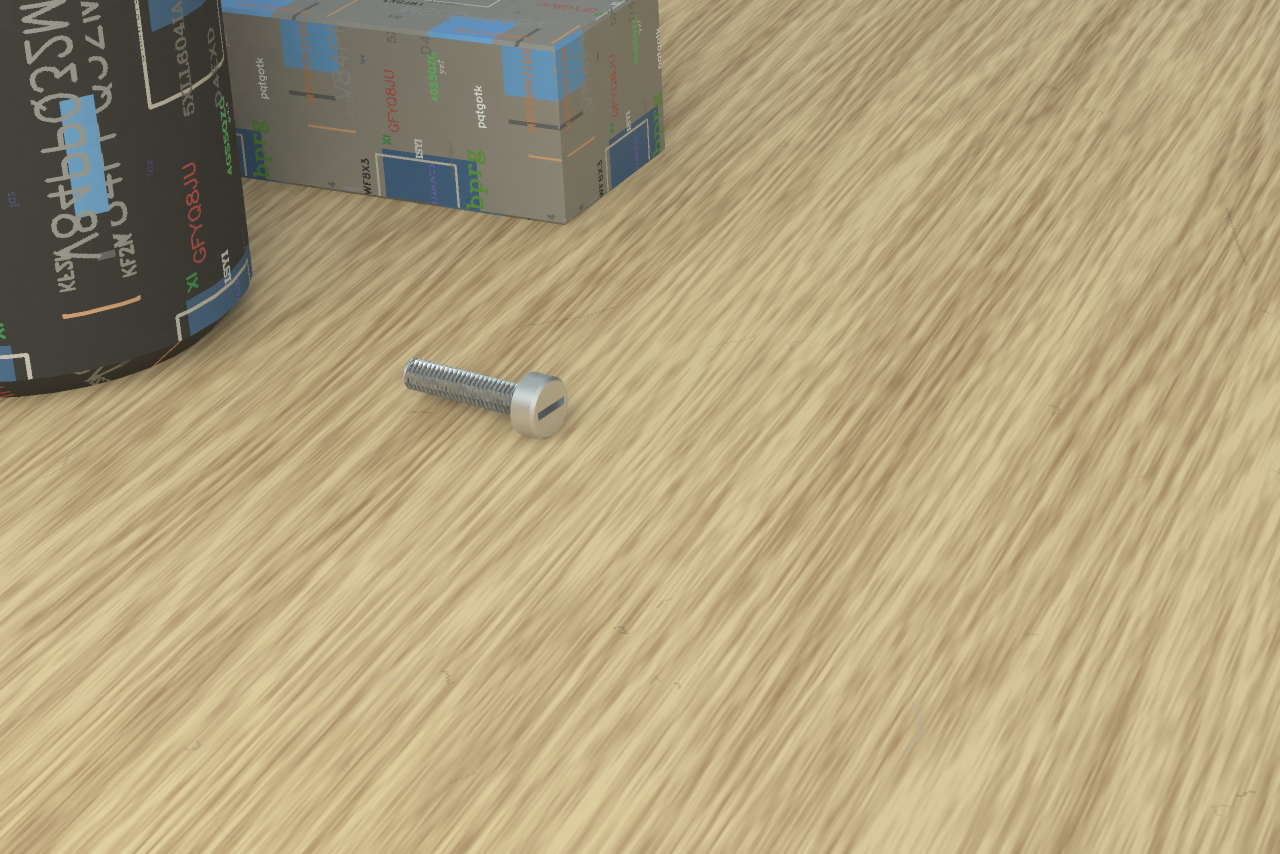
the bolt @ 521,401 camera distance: 19.9 inches
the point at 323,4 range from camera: 24.2 inches
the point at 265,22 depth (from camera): 24.1 inches
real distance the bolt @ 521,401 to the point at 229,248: 3.1 inches
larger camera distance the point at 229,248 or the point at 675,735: the point at 229,248
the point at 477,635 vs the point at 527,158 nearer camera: the point at 477,635
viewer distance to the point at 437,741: 16.7 inches
